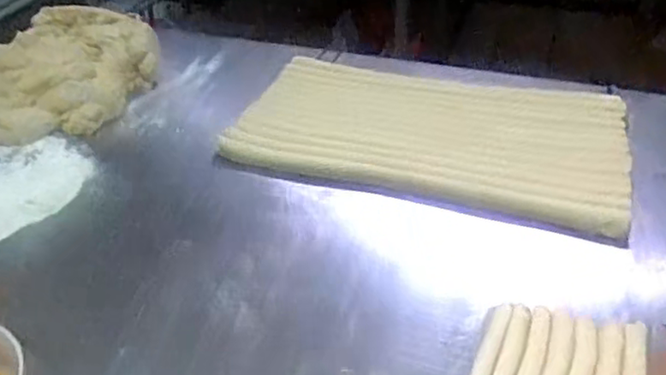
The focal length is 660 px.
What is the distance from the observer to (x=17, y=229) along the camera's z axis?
0.768 metres

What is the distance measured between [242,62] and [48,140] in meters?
0.301

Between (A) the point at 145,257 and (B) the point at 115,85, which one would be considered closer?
(A) the point at 145,257

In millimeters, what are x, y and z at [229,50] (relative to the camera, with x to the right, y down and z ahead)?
(-160, -210, 1010)

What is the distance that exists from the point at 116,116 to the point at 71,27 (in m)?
0.194

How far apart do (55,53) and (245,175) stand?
0.390 metres

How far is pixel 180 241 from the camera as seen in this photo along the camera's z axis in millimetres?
711

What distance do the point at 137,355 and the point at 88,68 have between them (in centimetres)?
46.6

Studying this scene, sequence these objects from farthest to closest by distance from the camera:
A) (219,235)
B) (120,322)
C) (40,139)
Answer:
(40,139) > (219,235) > (120,322)

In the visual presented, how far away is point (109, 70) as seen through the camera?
3.034 feet

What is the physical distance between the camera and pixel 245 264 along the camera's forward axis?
0.703 m

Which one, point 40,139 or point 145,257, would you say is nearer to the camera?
point 145,257

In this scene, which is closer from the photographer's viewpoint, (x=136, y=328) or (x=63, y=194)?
(x=136, y=328)

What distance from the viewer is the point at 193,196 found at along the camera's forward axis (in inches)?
29.73

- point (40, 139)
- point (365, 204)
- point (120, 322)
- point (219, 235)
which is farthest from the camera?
point (40, 139)

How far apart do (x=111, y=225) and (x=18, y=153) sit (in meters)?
0.243

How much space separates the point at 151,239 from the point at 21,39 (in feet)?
1.424

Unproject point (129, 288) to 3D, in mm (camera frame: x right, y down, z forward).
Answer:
(-207, 102, 674)

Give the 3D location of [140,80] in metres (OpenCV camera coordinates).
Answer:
(-0.280, -0.156, 0.951)

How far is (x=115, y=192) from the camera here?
0.796m

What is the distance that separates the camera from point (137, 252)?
27.86 inches

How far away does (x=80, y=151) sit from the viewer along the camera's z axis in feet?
2.896

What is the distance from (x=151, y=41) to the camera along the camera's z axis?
3.294ft
